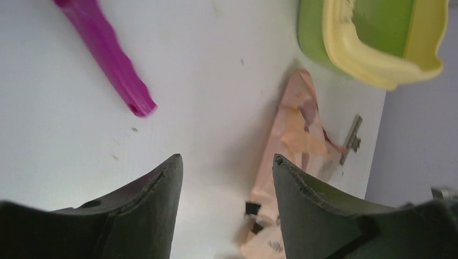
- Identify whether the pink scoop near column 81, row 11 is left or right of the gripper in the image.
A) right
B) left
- B
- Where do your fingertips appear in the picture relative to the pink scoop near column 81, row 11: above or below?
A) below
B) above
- A
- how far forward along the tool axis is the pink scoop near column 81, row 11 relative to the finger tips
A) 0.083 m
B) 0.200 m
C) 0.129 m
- C
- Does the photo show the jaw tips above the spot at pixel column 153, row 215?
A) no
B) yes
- B
